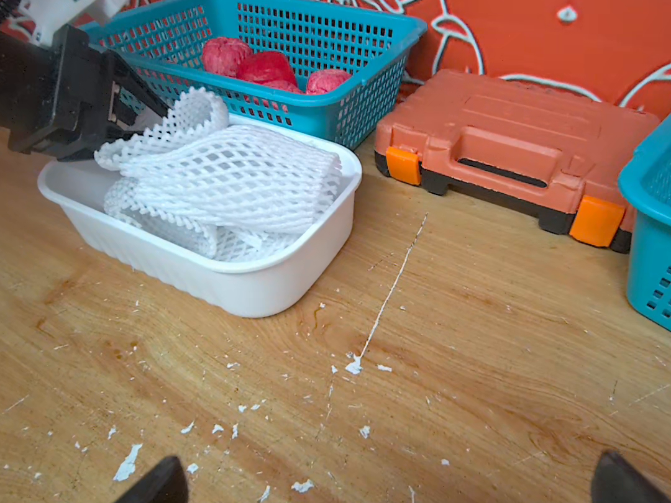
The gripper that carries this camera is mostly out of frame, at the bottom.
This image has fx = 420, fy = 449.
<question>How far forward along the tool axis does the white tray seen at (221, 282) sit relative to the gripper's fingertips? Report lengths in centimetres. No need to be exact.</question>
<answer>Estimated 18 cm.</answer>
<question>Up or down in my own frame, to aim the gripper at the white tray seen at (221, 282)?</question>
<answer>Go down.</answer>
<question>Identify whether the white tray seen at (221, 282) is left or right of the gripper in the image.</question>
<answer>Hmm, left.</answer>
